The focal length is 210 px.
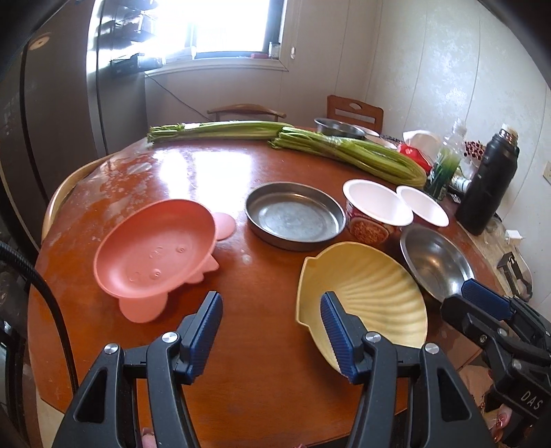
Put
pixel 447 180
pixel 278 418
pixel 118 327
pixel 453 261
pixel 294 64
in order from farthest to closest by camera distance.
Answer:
1. pixel 294 64
2. pixel 447 180
3. pixel 453 261
4. pixel 118 327
5. pixel 278 418

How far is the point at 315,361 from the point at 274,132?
0.538 meters

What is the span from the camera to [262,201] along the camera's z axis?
312 mm

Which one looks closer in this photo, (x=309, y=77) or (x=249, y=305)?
(x=249, y=305)

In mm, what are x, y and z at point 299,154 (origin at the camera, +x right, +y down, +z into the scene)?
(63, -213, 488)

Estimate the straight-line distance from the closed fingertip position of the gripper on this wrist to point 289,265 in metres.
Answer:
0.108

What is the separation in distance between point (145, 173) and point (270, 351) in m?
0.399

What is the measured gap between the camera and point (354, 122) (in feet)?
3.672

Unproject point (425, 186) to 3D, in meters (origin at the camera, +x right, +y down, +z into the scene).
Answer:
(0.387, -0.139, 0.422)

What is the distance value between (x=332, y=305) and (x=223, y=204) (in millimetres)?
244

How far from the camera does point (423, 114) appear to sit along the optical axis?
0.782 m

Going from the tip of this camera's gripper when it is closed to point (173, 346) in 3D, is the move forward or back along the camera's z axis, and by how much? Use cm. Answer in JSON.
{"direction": "back", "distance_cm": 6.1}

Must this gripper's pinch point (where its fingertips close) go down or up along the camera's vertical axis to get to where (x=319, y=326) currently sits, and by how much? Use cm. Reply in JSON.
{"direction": "down", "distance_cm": 4.3}

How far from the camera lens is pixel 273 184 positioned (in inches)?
12.60

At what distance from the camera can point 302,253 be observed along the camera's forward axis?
25.1cm

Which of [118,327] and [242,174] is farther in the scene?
[242,174]

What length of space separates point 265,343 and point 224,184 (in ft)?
0.875

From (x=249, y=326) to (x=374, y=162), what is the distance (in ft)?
1.446

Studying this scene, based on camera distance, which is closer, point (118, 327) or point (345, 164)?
point (118, 327)

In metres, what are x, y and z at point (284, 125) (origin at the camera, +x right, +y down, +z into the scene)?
(0.031, -0.316, 0.521)

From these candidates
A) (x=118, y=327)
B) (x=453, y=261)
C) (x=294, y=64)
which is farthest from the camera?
(x=294, y=64)

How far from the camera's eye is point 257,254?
244 mm

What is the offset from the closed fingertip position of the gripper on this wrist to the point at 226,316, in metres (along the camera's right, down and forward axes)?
(-0.044, 0.035, 0.053)

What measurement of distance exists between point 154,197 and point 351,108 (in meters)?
1.296

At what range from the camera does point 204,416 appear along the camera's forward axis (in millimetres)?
115

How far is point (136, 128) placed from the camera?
0.909 metres

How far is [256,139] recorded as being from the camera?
21.07 inches
